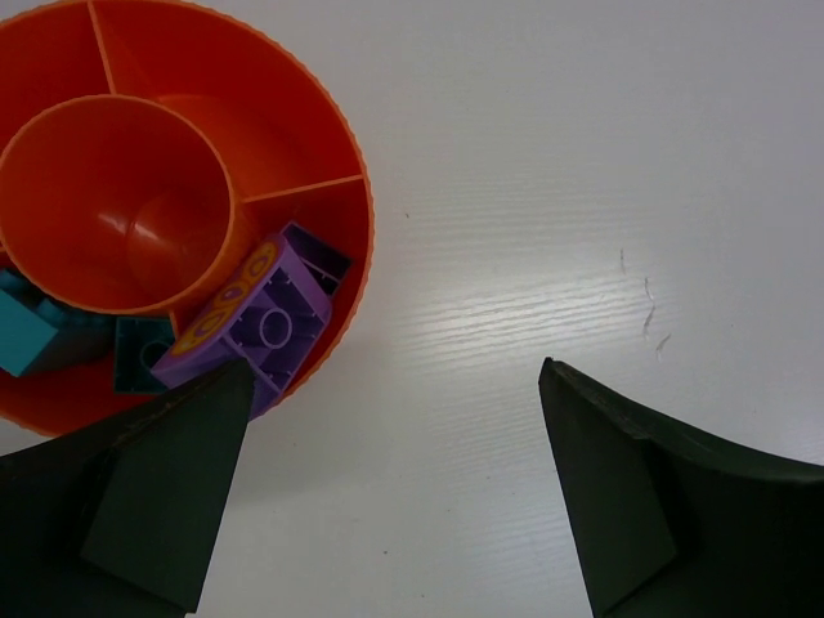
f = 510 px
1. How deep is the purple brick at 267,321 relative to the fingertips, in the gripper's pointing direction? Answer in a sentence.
For the fingertips to be even with the purple brick at 267,321, the arm must advance 1.4cm.
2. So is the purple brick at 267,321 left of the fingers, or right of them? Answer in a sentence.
Relative to the end effector, the purple brick at 267,321 falls on the left.
